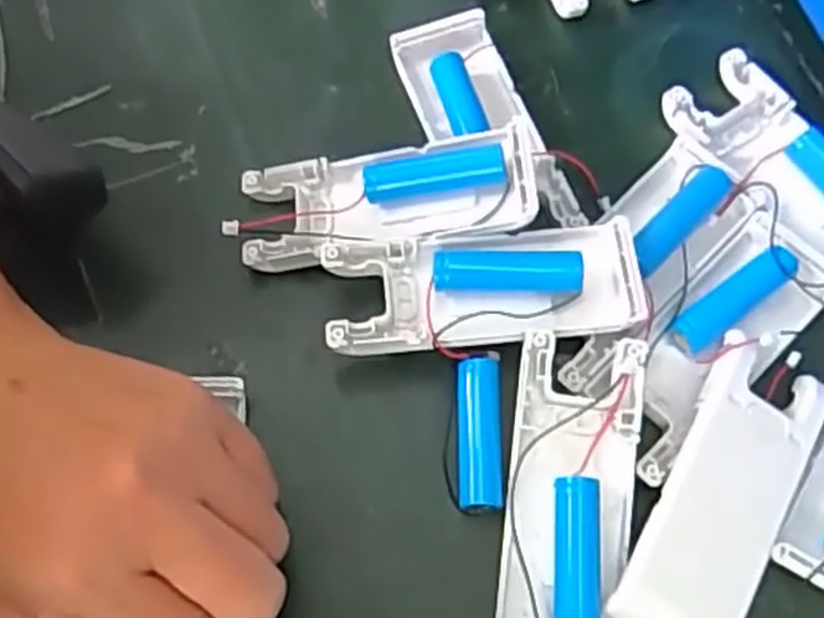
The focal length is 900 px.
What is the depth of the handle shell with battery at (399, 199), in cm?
32.4
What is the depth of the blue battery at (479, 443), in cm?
30.2
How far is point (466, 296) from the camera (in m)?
0.297
